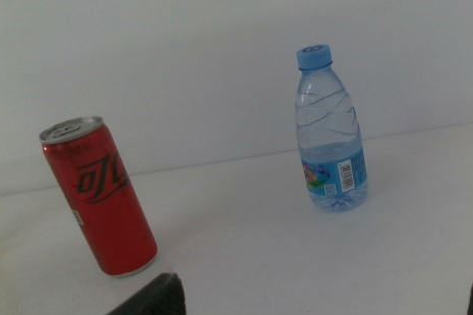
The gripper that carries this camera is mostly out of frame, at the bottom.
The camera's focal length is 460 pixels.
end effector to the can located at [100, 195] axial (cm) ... 28.0
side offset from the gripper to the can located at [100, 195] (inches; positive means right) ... -7.2
